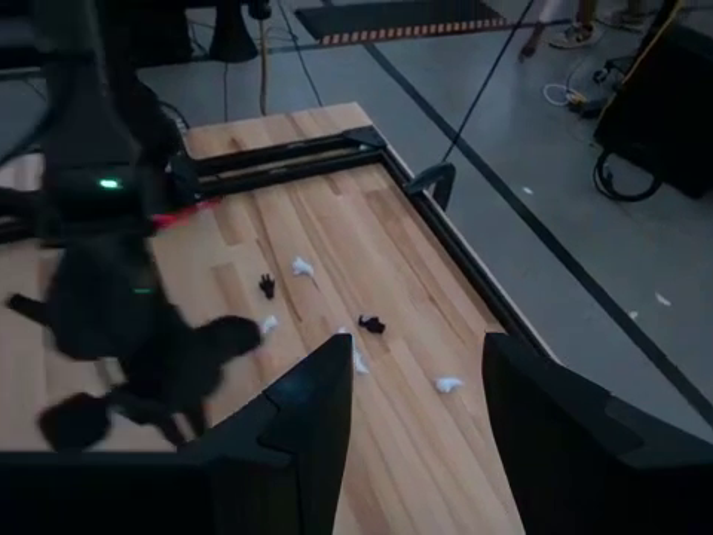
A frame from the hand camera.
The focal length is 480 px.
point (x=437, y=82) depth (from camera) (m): 2.80
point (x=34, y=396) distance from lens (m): 0.52
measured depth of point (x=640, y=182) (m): 2.31
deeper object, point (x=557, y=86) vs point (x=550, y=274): point (x=557, y=86)
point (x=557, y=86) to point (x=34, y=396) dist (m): 3.10
